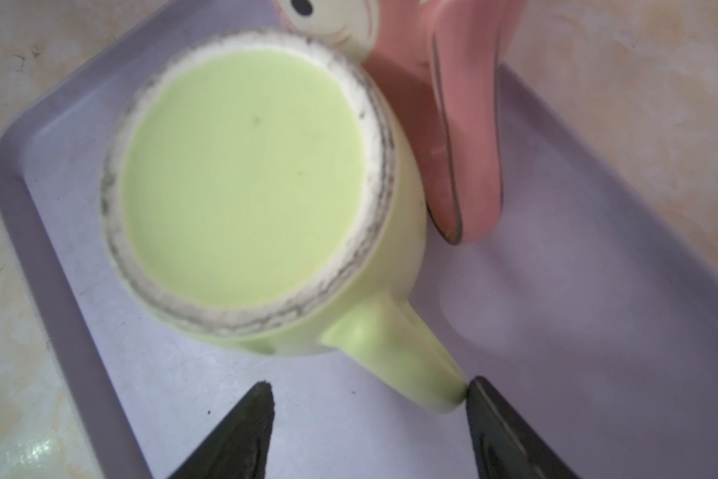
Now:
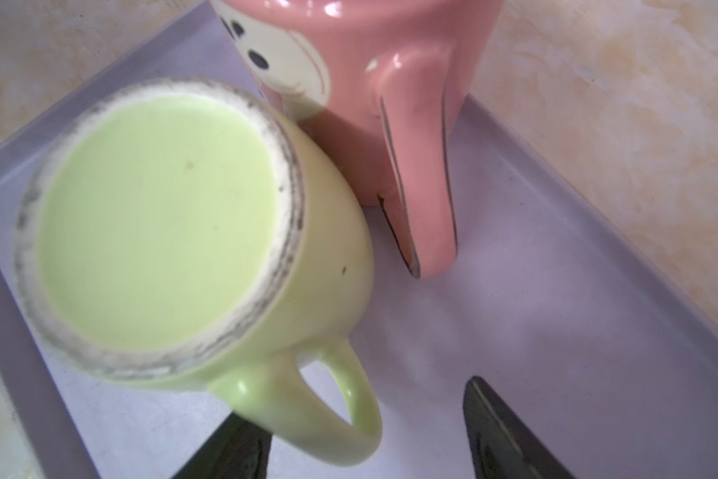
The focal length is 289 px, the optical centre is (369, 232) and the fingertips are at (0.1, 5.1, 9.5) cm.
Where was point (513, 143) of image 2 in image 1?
[544, 110]
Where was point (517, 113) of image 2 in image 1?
[548, 79]
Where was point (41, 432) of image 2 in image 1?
[71, 362]
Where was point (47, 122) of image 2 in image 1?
[83, 77]
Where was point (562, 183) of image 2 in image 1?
[592, 152]
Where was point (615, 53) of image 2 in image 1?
[661, 17]
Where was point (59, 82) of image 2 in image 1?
[94, 40]
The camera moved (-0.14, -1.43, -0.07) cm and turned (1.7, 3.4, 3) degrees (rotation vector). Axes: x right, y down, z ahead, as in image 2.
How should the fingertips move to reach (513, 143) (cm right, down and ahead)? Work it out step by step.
Match in image 1: (544, 110)
Lens distortion: small, but non-square pixels can throw off triangulation
Estimated depth ≈ 16.0 cm
Right of the camera ≈ 8.0 cm
Down from the camera ≈ -4.6 cm
From the fingertips = (right, down, depth) − fingertips = (8.0, -4.6, 16.0) − (0.1, 5.1, 9.5) = (7.9, -9.7, 6.5) cm
Between the fingers? no
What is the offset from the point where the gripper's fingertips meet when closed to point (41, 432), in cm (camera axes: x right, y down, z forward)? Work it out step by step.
Match in image 1: (71, 362)
Lens distortion: small, but non-square pixels can throw off triangulation
Estimated depth ≈ 13.6 cm
Right of the camera ≈ -15.5 cm
Down from the camera ≈ 8.8 cm
From the fingertips = (right, down, depth) − fingertips = (-15.5, 8.8, 13.6) − (0.1, 5.1, 9.5) = (-15.6, 3.7, 4.1) cm
Between the fingers? no
